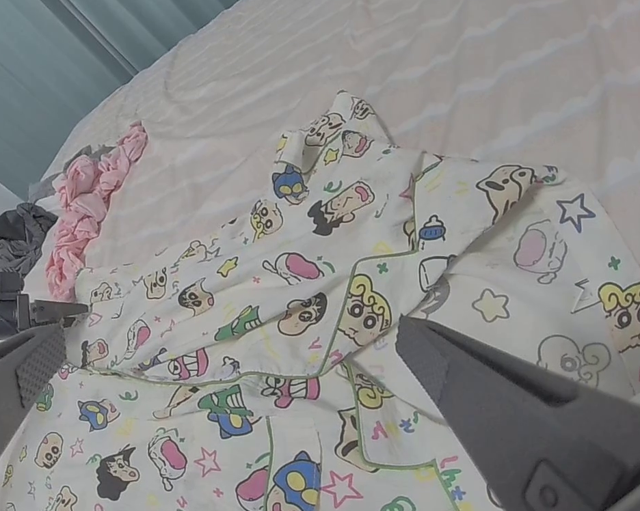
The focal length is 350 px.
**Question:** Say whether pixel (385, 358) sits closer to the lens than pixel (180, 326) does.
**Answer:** yes

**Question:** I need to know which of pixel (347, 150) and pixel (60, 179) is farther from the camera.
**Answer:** pixel (60, 179)

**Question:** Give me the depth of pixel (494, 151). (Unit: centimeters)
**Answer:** 28.1

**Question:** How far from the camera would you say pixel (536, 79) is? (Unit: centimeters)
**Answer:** 28.5

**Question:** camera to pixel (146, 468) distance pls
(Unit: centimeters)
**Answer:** 28.0

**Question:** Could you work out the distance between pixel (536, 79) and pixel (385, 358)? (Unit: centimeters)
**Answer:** 27.0

